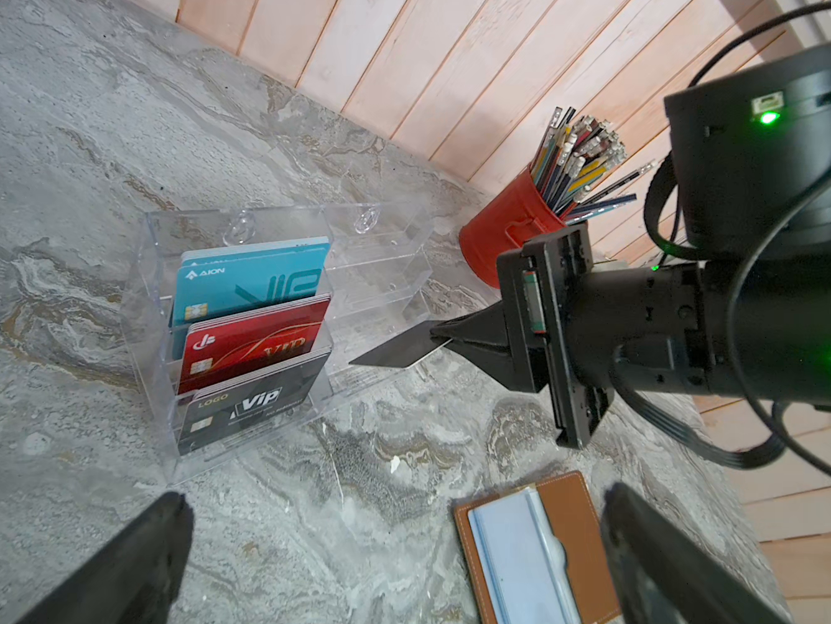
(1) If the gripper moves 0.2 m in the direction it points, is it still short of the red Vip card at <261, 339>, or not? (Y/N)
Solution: N
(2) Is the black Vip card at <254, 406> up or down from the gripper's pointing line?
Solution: down
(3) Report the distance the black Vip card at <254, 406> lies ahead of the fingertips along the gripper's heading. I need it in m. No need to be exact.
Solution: 0.13 m
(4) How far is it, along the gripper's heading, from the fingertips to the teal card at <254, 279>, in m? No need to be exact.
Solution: 0.14 m
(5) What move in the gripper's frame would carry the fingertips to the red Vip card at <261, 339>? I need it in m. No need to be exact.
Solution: left: 0.07 m / down: 0.05 m / forward: 0.14 m
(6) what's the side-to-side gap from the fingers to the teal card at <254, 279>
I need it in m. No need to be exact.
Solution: left: 0.07 m
